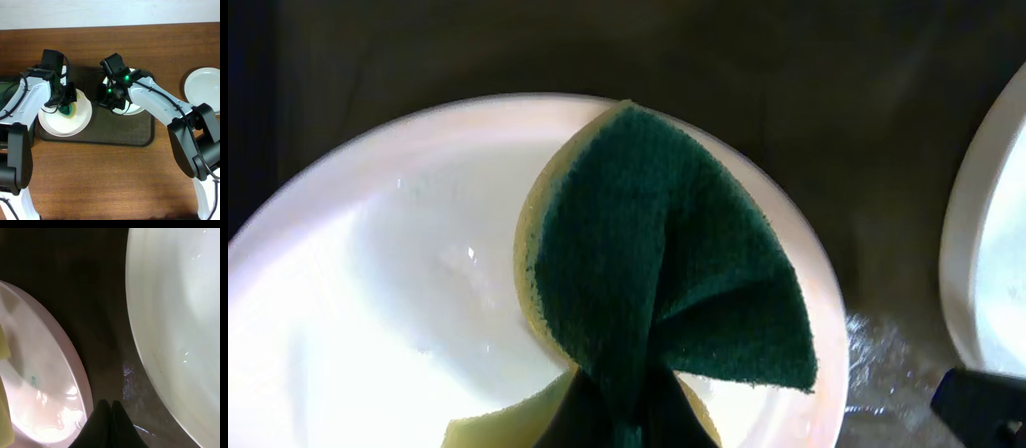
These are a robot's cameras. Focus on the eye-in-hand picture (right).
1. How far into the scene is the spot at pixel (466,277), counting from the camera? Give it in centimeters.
I'd estimate 12.3cm.
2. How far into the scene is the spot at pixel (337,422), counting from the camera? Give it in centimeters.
I'd estimate 12.6cm.
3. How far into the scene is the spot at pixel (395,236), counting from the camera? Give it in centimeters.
I'd estimate 11.6cm.
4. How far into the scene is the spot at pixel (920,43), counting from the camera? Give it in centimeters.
I'd estimate 13.3cm.
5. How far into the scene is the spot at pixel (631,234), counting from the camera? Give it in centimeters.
I'd estimate 8.9cm.
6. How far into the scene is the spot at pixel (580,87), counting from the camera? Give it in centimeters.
I'd estimate 11.8cm.
